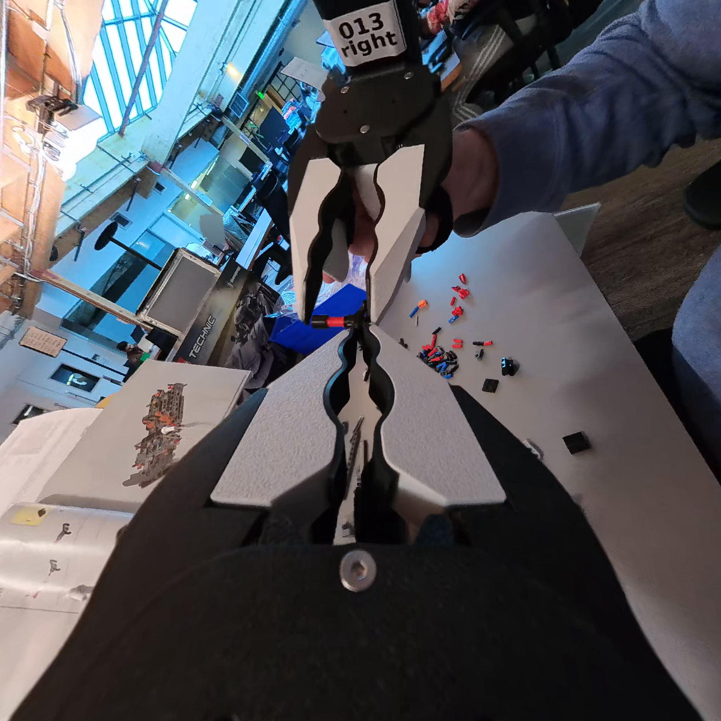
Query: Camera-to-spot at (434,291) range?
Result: approximately 21.4 inches
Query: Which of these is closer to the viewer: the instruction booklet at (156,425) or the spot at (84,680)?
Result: the spot at (84,680)
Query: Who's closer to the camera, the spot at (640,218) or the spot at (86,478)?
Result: the spot at (86,478)
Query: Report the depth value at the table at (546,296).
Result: approximately 15.0 inches
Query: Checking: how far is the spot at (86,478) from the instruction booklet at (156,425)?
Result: approximately 3.8 inches
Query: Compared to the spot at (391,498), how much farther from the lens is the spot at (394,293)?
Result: approximately 3.4 inches
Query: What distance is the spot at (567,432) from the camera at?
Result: approximately 11.4 inches
